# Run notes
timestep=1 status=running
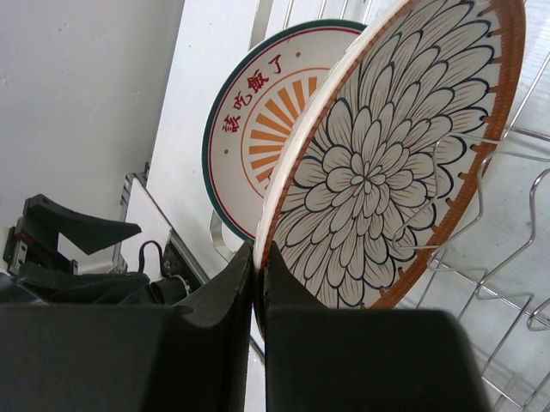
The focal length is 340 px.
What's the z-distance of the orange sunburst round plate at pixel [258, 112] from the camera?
22 centimetres

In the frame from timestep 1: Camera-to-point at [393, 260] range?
24 centimetres

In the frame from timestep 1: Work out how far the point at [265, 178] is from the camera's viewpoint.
25 centimetres

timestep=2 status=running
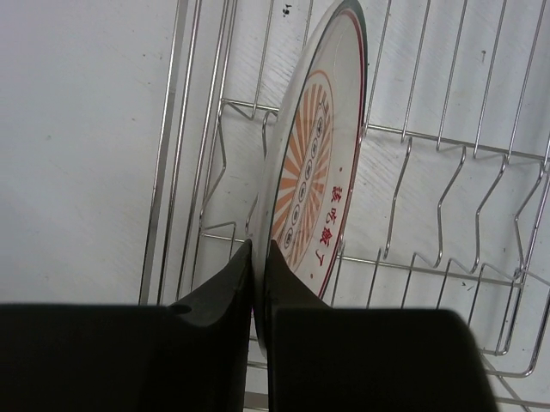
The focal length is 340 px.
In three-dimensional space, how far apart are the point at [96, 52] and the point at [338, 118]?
22 centimetres

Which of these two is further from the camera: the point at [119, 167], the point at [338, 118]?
the point at [119, 167]

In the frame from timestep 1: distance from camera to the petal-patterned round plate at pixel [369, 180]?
20 centimetres

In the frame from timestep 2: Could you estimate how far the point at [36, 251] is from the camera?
29 centimetres

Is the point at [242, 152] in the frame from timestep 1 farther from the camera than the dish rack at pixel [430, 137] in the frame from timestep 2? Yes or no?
no

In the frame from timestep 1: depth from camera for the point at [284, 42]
20 centimetres

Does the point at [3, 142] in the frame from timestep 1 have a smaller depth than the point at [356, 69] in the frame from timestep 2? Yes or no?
no

